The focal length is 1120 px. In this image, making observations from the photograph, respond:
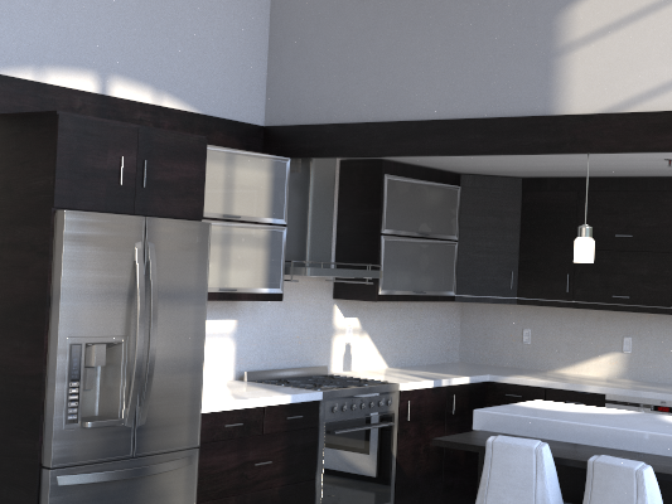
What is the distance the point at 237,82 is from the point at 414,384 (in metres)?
2.12

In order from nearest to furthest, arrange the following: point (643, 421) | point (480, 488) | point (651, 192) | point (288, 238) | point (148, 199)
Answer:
point (480, 488) < point (643, 421) < point (148, 199) < point (288, 238) < point (651, 192)

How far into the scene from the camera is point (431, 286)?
760cm

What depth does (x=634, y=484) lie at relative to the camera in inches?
152

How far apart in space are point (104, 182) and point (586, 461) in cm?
242

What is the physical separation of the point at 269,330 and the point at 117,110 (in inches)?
67.7

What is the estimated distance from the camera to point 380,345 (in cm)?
776

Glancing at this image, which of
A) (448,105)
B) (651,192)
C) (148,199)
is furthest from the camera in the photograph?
(651,192)

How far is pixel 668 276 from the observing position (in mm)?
7173

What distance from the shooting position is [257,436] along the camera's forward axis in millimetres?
5835

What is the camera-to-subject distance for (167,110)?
20.1ft

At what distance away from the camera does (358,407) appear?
256 inches

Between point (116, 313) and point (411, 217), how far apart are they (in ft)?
9.18

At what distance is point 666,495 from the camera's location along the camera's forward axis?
4.50 meters

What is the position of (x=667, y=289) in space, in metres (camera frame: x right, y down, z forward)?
(2.18, 0.24, 7.18)

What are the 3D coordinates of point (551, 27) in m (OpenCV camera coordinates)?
(1.09, -1.14, 5.56)

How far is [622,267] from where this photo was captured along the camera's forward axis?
7.39m

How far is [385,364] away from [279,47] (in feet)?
7.84

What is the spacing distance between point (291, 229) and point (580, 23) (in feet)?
7.21

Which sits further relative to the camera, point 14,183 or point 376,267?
point 376,267

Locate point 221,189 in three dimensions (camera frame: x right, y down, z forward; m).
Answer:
(-0.60, -0.33, 6.01)

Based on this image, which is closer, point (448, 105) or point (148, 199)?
point (148, 199)

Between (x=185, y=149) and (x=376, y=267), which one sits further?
(x=376, y=267)
